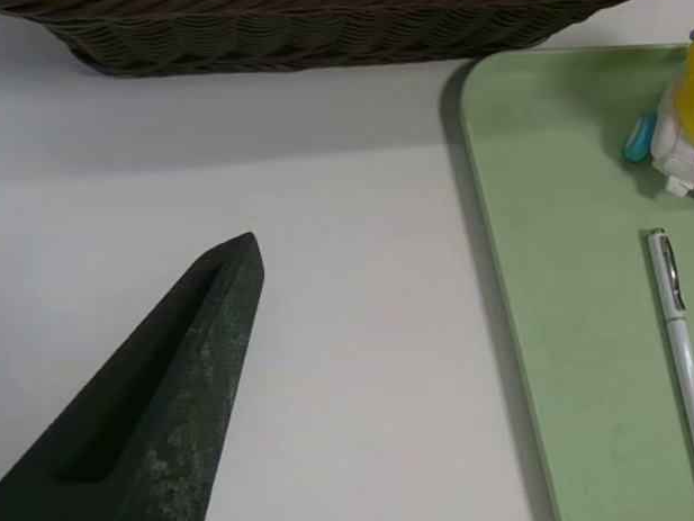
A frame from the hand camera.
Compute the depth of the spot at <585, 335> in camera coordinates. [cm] 32.5 cm.
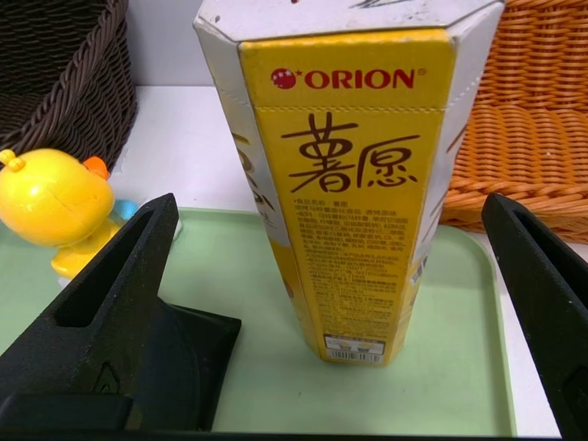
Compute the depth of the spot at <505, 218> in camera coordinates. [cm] 10.4 cm.
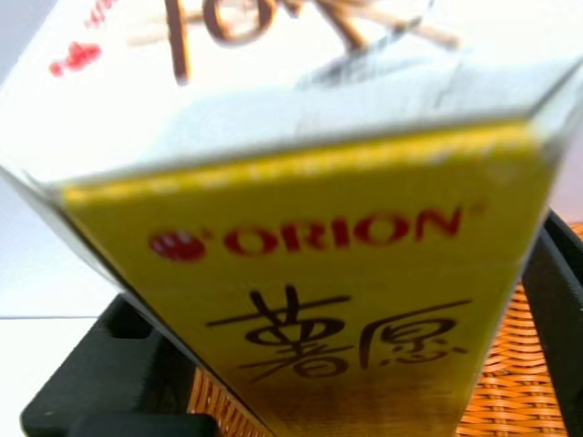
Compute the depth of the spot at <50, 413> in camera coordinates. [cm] 7.0 cm.
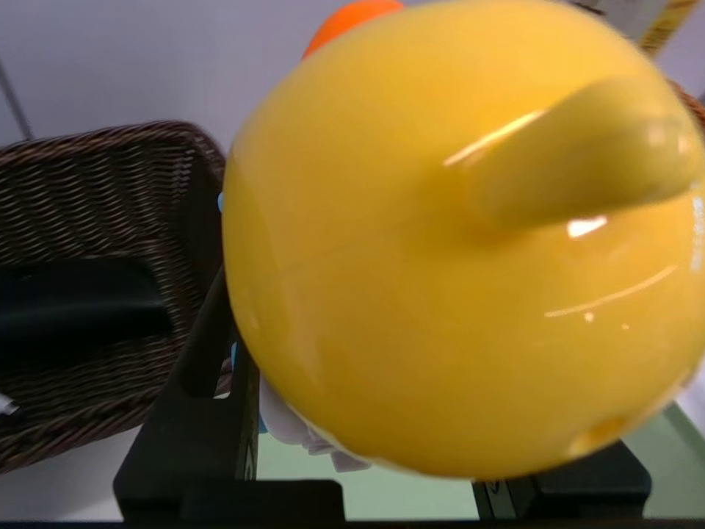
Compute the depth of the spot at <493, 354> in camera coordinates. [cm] 6.4 cm.
